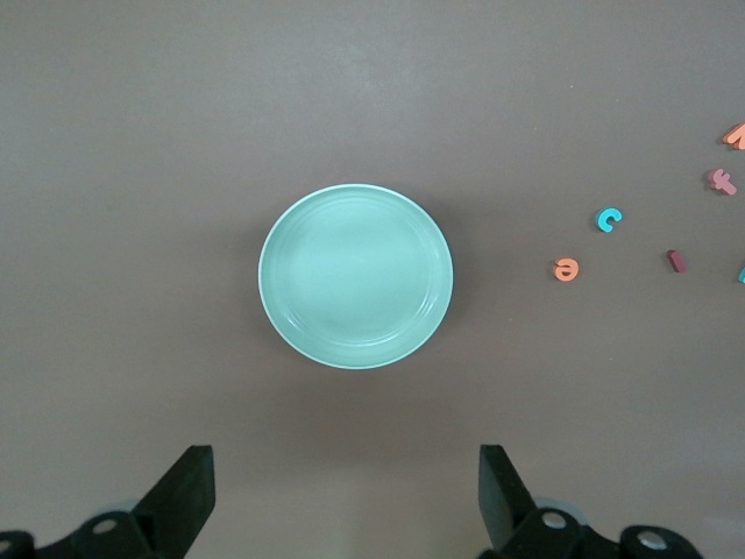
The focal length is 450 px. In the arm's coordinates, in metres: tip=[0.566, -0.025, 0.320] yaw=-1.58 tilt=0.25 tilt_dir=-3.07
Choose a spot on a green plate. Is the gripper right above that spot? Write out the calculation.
Green plate: pixel (355, 264)
Going straight down, the gripper lands at: (358, 241)
Gap right in the picture ≈ -0.005 m
Gap up in the picture ≈ -0.025 m
Picture right, in the arm's axes = (cos(yaw), sin(yaw)) = (cos(-1.58), sin(-1.58)) = (-0.009, -1.000)
Picture up, in the arm's axes = (-sin(yaw), cos(yaw)) = (1.000, -0.009)
Move = gap right · picture right + gap up · picture up = -0.005 · (-0.009, -1.000) + (-0.025) · (1.000, -0.009) = (-0.025, 0.005) m
New position = tip + move = (0.566, -0.025) + (-0.025, 0.005) = (0.541, -0.020) m
Distance to move = √((-0.025)² + 0.005²) = 0.025 m
Lined up (within 0.02 m)? 0.025 ≥ 0.02, so no
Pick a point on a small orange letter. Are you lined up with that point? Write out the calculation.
Small orange letter: pixel (567, 267)
Going straight down, the gripper lands at: (358, 241)
Gap right in the picture ≈ 0.223 m
Gap up in the picture ≈ -0.033 m
Picture right, in the arm's axes = (cos(yaw), sin(yaw)) = (cos(-1.58), sin(-1.58)) = (-0.009, -1.000)
Picture up, in the arm's axes = (-sin(yaw), cos(yaw)) = (1.000, -0.009)
Move = gap right · picture right + gap up · picture up = 0.223 · (-0.009, -1.000) + (-0.033) · (1.000, -0.009) = (-0.035, -0.223) m
New position = tip + move = (0.566, -0.025) + (-0.035, -0.223) = (0.531, -0.248) m
Distance to move = √((-0.035)² + (-0.223)²) = 0.226 m
Lined up (within 0.02 m)? 0.226 ≥ 0.02, so no
